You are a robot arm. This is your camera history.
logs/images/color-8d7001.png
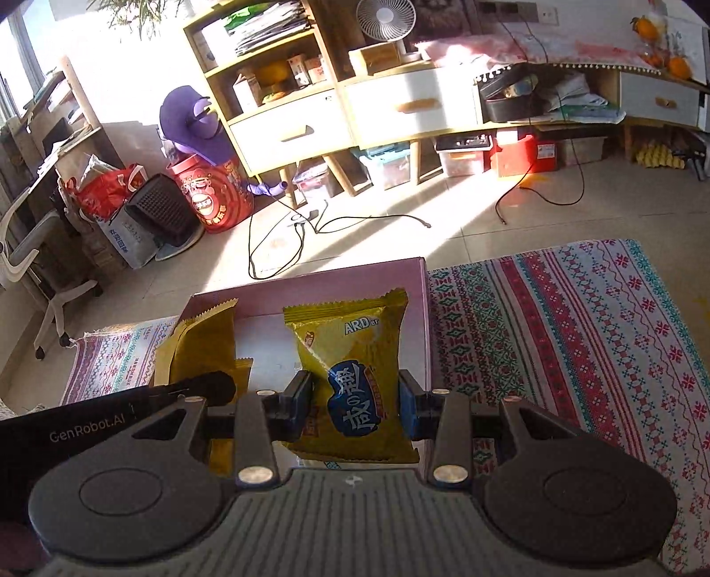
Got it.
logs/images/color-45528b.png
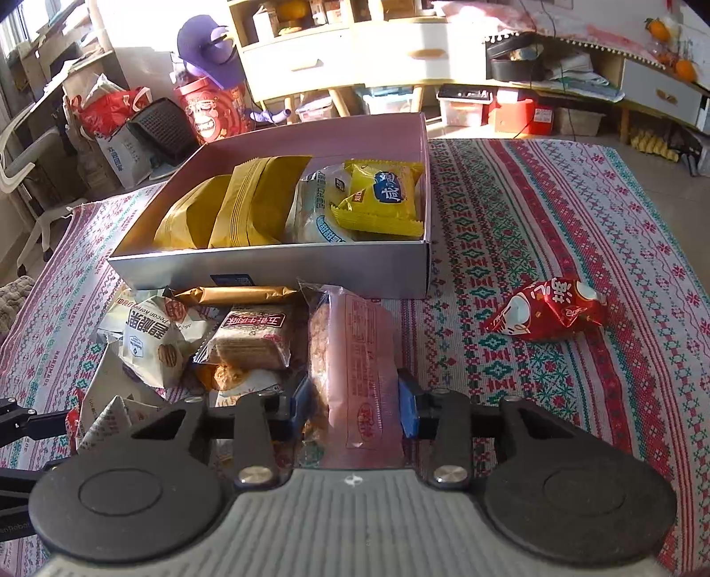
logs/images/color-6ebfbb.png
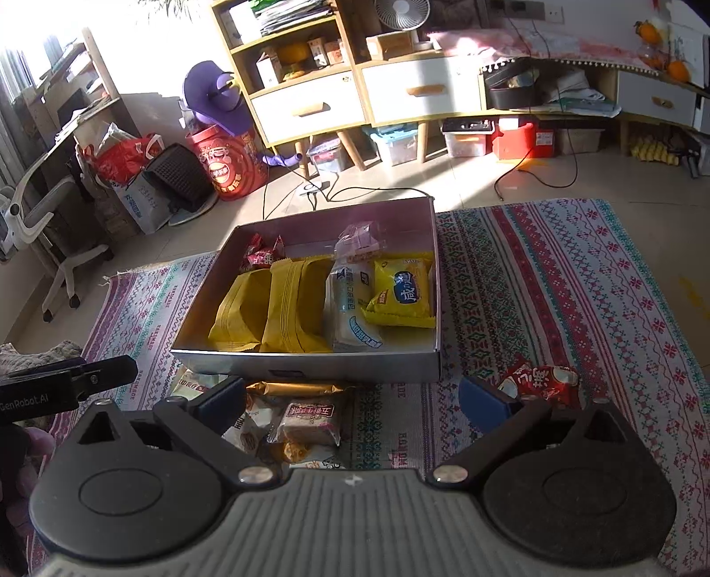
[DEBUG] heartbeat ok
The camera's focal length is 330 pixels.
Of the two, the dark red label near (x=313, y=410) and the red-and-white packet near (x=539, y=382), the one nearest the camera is the red-and-white packet.
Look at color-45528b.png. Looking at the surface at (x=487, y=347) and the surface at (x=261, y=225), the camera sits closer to the surface at (x=487, y=347).
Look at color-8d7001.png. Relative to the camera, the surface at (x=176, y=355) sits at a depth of 16.2 centimeters.
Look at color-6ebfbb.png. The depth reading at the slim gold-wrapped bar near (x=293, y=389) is 23.8 centimeters.
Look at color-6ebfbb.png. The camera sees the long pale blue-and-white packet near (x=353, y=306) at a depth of 27.8 centimeters.
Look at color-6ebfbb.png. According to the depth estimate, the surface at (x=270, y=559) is 3.6 centimeters from the camera.
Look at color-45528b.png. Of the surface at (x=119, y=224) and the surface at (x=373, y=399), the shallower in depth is the surface at (x=373, y=399).
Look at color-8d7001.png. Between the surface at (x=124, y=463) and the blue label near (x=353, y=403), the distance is 8.4 centimeters.
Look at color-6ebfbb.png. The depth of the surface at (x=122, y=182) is 112.8 centimeters.
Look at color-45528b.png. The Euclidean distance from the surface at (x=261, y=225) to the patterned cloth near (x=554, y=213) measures 22.4 centimeters.
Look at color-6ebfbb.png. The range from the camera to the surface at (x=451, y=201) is 90.9 centimeters.
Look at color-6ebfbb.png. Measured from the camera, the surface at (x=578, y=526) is 3.5 centimeters away.
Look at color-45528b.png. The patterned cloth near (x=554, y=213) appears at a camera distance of 22.4 centimeters.
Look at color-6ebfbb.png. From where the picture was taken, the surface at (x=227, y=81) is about 90.9 centimeters away.
